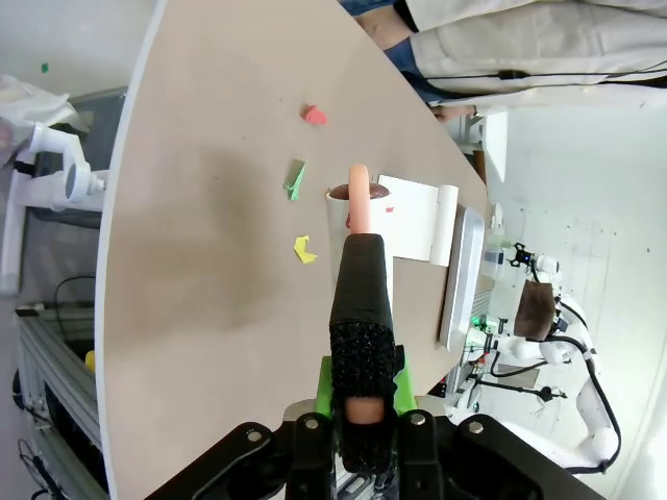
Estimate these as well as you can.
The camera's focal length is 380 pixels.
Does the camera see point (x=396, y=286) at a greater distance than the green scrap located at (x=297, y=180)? Yes
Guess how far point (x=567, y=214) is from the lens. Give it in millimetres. 3317mm from the camera.
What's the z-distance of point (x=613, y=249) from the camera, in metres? 3.032m from the camera.
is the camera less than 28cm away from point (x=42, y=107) No
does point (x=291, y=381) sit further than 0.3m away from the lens Yes
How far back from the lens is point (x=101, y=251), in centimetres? Its depth is about 19.7cm.
